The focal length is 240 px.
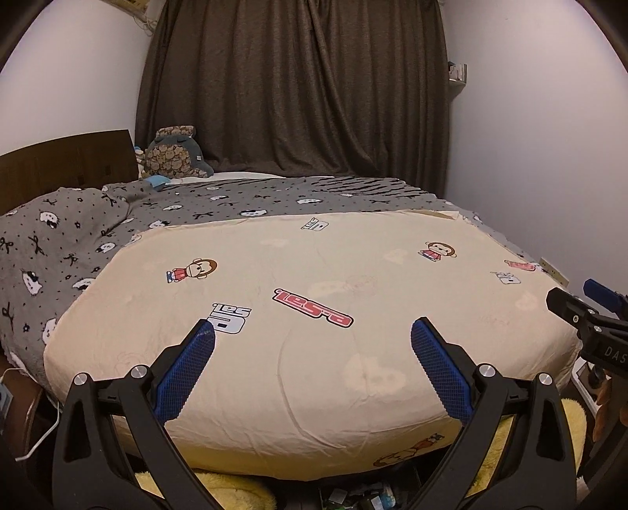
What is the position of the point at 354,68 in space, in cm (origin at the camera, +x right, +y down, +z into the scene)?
(30.2, -139.5, 142.8)

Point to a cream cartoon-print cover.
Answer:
(314,283)

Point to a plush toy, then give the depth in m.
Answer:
(177, 153), 1.436 m

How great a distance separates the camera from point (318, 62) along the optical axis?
133.4 cm

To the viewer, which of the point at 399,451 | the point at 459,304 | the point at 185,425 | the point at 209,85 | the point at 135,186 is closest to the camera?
the point at 185,425

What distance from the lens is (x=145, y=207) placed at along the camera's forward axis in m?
0.915

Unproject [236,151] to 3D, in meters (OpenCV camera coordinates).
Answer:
(-0.580, -0.755, 1.633)

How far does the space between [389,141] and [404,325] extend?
1.750 meters

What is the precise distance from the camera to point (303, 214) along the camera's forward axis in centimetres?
79.0

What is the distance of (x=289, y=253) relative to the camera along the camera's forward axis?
1.820 feet

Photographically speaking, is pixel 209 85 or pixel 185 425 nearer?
pixel 185 425

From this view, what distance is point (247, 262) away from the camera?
20.27 inches

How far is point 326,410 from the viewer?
0.233 metres

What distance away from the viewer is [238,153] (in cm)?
163.7

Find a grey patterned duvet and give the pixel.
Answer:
(79, 239)

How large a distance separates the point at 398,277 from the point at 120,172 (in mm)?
1701

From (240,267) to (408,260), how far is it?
37.5cm

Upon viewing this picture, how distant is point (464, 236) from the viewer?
2.117 feet

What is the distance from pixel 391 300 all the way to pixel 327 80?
5.336 feet

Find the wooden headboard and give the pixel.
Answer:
[67,165]

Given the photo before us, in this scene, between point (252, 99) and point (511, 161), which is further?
point (252, 99)
